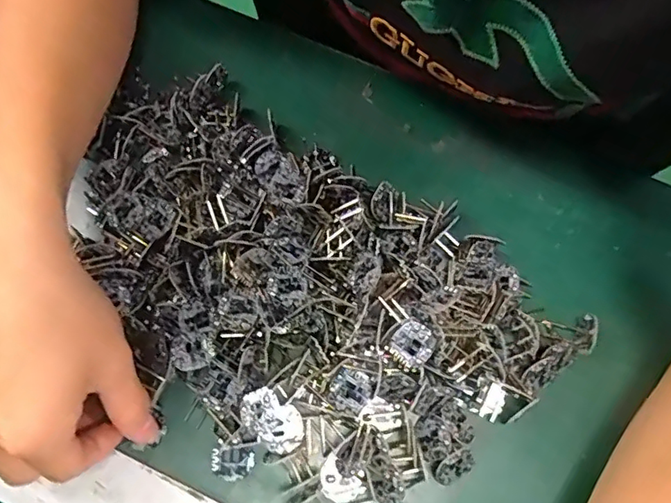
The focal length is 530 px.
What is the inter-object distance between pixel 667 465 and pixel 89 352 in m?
0.28

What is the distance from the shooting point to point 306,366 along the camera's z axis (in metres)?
0.29

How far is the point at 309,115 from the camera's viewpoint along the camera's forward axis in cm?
35.7

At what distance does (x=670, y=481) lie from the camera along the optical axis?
0.25m

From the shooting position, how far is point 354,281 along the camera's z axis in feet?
1.00

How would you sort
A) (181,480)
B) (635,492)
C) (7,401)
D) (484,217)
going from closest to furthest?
(7,401) < (635,492) < (181,480) < (484,217)

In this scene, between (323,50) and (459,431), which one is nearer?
(459,431)

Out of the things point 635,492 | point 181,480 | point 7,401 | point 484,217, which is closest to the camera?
point 7,401

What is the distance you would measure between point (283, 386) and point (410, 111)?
0.20 meters

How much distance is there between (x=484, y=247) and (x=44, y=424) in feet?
0.81

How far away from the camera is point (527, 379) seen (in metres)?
0.31

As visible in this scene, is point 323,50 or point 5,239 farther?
point 323,50

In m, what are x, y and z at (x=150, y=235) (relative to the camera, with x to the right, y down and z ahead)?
(-0.108, -0.009, 0.305)

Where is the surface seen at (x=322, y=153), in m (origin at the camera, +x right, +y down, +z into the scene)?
(-0.009, -0.065, 0.350)

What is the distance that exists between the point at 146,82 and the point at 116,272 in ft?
0.46

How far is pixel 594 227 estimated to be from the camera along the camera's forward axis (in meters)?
0.34

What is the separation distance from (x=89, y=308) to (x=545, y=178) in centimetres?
28.5

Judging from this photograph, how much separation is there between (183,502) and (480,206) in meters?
0.25

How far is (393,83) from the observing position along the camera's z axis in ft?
1.21

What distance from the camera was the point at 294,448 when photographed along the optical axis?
11.00 inches

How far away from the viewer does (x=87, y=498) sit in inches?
11.27

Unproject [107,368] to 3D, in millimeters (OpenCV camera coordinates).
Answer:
(-106, 54, 240)
